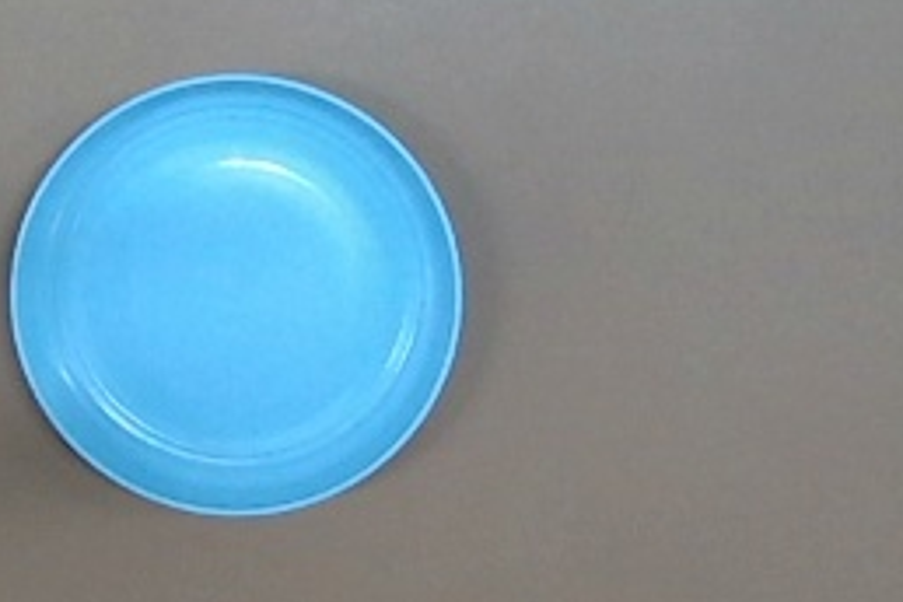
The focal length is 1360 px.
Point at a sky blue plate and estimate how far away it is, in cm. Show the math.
Location: (239, 267)
Edges: (12, 295), (460, 295)
Span in pixels = 460 - 12 = 448 px
Physical span ≈ 19.7 cm
Depth = focal length * physical span / span in pixels = 1360 * 19.7 / 448 = 59.8 cm
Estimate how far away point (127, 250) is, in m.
0.611
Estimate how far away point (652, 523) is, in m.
0.634
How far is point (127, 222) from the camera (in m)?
0.609
